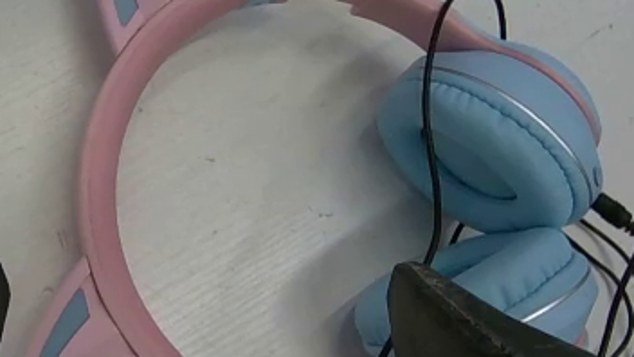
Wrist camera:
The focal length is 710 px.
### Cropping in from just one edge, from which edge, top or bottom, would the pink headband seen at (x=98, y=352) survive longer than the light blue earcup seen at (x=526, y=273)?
top

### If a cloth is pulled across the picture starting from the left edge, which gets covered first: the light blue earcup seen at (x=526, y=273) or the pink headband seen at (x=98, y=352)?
the pink headband

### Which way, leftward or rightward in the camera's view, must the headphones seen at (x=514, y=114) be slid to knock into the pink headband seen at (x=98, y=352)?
leftward

